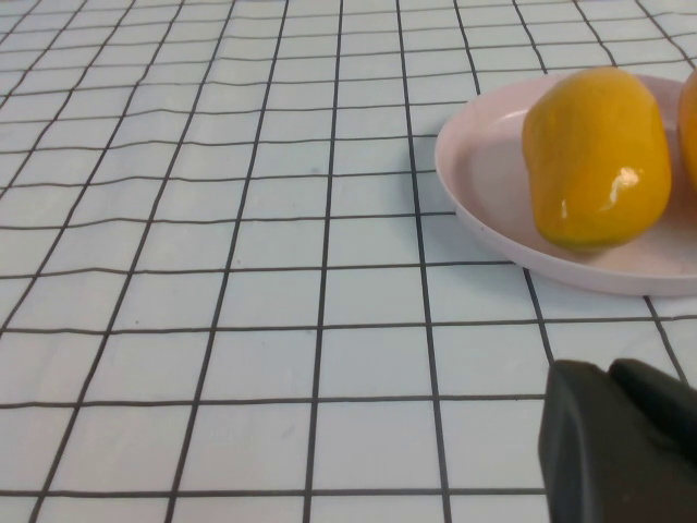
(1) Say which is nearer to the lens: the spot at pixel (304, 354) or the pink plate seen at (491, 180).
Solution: the spot at pixel (304, 354)
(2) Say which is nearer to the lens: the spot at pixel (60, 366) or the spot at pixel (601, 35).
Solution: the spot at pixel (60, 366)
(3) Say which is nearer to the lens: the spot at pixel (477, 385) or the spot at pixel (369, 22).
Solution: the spot at pixel (477, 385)
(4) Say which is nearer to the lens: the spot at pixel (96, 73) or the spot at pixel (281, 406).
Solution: the spot at pixel (281, 406)
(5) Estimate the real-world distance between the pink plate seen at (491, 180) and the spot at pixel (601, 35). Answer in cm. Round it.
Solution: 22 cm
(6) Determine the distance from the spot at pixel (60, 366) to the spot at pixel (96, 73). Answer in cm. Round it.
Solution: 30 cm
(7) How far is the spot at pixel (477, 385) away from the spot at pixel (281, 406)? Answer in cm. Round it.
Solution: 8 cm
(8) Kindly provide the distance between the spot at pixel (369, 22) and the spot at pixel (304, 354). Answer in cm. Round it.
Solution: 37 cm
